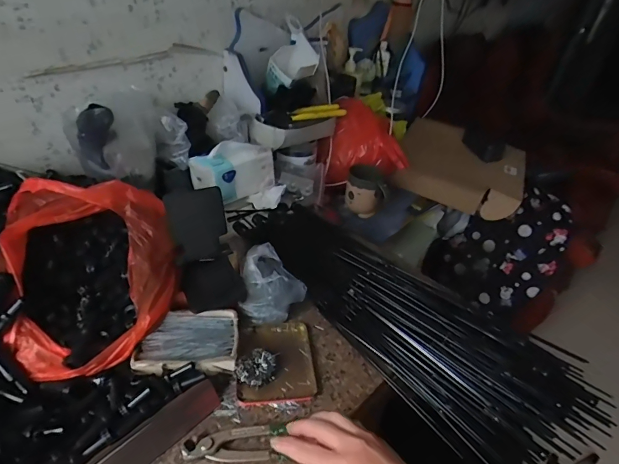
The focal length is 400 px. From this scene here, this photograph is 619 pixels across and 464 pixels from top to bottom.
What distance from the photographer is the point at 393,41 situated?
1196mm

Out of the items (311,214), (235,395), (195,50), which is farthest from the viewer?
(195,50)

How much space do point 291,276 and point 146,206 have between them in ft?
0.777

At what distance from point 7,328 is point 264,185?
0.488 metres

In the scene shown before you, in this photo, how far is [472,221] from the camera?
1.279 metres

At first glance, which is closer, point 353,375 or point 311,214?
point 353,375

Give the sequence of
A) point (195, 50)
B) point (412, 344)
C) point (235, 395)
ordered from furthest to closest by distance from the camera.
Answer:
1. point (195, 50)
2. point (412, 344)
3. point (235, 395)

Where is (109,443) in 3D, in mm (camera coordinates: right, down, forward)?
(-214, 227, 427)

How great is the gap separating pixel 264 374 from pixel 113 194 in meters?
0.313

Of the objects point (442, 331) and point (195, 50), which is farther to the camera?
point (195, 50)

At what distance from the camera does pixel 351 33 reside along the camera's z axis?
1.144 metres

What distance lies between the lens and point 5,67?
2.026 ft

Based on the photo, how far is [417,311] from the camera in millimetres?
572

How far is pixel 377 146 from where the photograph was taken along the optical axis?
3.055 ft

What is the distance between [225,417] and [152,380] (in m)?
0.097

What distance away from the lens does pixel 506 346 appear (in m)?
0.544

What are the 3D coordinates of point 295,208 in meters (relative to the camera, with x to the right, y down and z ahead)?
(-0.029, -0.048, 0.817)

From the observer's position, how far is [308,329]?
588mm

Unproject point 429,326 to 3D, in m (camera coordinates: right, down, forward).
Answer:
(0.165, 0.130, 0.548)

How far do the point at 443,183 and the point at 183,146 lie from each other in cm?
62.9

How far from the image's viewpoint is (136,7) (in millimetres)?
704

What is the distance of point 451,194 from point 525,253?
41.2 centimetres

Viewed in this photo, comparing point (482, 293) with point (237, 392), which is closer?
point (237, 392)
